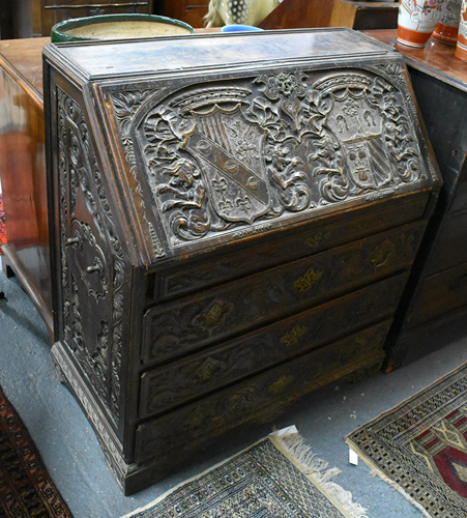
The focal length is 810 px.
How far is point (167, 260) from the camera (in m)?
1.923
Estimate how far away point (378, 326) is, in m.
2.673
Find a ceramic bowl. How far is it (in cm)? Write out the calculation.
Position in the image: (118, 27)
Endpoints: (52, 30), (191, 26)
Apparent size = √((191 − 52)² + (30 − 26)²) = 139 px
Actual size ≈ 46.3 cm
Depth = focal length × actual size / apparent size = 810 × 46.3 / 139 = 269.8 cm
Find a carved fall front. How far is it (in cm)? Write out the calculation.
Position in the image: (266, 145)
Endpoints: (129, 164), (412, 130)
Apparent size = √((412 − 129)² + (164 − 130)²) = 285 px
Actual size ≈ 74.0 cm
Depth = focal length × actual size / apparent size = 810 × 74.0 / 285 = 210.3 cm
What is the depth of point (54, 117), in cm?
214.4
